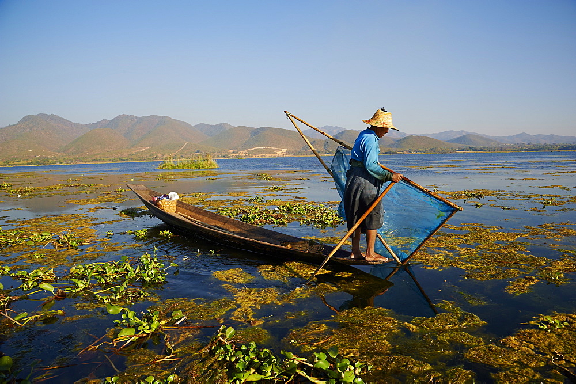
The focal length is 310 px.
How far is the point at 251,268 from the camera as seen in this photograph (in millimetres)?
6098

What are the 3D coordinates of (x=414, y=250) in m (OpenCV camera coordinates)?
(2.21, 1.03, 5.45)

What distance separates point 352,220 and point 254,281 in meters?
2.02

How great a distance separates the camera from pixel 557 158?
5378 cm

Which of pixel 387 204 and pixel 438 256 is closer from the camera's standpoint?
pixel 387 204

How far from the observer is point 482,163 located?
46.4 meters

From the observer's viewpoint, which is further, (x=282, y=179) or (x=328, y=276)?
(x=282, y=179)

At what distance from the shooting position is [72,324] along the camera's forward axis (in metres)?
4.07

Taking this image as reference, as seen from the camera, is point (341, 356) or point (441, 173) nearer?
point (341, 356)

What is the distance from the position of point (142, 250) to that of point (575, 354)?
763 centimetres

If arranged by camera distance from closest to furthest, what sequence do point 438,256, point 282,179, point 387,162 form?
point 438,256 → point 282,179 → point 387,162

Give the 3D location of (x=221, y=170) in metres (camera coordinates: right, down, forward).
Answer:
(-9.42, -3.02, 44.09)

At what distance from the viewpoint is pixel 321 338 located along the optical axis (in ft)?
12.0

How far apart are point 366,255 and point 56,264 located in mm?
6153

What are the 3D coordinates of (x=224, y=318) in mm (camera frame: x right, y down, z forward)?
(-854, 1692, 4176)

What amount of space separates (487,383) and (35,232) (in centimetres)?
1044

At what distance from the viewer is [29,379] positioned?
3.05 metres

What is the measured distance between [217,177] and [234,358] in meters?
28.7

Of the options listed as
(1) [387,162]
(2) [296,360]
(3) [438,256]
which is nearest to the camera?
(2) [296,360]

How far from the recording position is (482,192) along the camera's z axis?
1532cm

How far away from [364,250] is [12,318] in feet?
19.6

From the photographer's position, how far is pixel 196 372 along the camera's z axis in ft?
10.1

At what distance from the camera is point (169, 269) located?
6.09m
